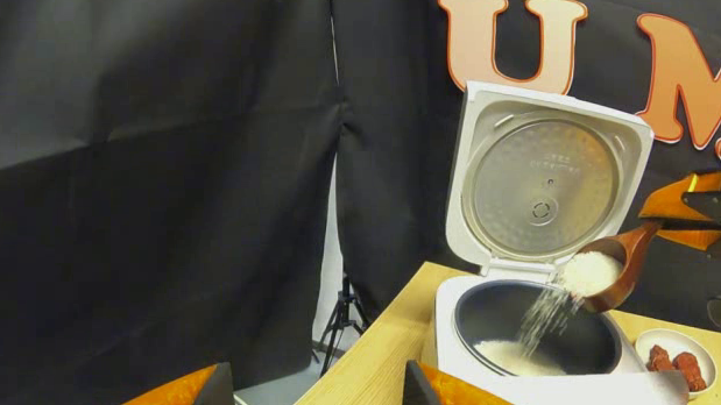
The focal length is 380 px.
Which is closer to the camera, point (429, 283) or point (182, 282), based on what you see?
point (182, 282)

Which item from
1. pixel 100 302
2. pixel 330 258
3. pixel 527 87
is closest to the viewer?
pixel 100 302

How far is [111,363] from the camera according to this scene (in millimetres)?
482

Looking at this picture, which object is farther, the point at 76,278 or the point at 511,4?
the point at 511,4

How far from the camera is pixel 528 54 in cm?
70.1

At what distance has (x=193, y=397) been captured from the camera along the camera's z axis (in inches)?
4.01

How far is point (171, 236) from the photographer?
585mm

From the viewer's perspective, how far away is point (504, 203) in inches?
16.78

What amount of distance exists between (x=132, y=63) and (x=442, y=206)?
2.620 feet

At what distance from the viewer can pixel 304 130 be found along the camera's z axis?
0.884 metres

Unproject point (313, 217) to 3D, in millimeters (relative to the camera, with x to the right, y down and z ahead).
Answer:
(-126, 45, 1009)

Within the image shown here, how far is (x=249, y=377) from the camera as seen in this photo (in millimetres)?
971

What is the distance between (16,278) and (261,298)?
604mm

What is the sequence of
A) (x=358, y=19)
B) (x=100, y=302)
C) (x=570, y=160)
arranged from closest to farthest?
1. (x=570, y=160)
2. (x=100, y=302)
3. (x=358, y=19)

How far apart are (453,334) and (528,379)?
0.097m

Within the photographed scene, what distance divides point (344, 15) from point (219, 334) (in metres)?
0.972

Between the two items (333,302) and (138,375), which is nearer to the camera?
(138,375)

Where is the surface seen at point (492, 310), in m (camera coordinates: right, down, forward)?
(0.173, 0.153, 0.441)

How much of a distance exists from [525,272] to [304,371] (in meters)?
1.099

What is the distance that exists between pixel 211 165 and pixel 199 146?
5.2 cm

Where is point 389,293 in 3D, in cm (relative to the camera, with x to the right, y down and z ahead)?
(9.3, 31.5, 110.6)

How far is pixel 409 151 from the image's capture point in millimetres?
967

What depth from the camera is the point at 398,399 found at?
399 millimetres
